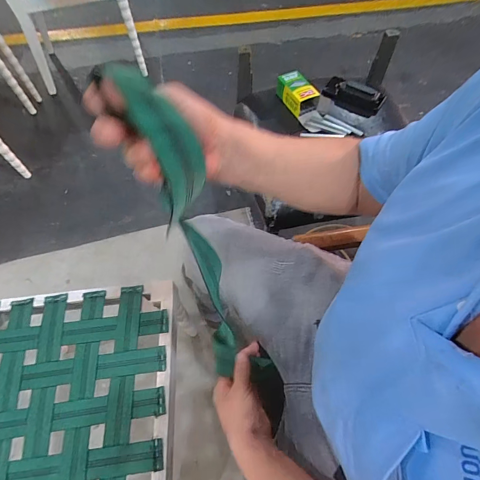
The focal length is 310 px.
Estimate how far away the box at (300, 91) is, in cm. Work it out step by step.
Edge pixels: (281, 74), (311, 109)
Physical size: about 12.4 cm
Size in the image = sqrt((311 - 281)^2 + (109 - 74)^2) = 46 px
Depth = focal length * physical size / size in the image = 310 * 12.4 / 46 = 83.6 cm
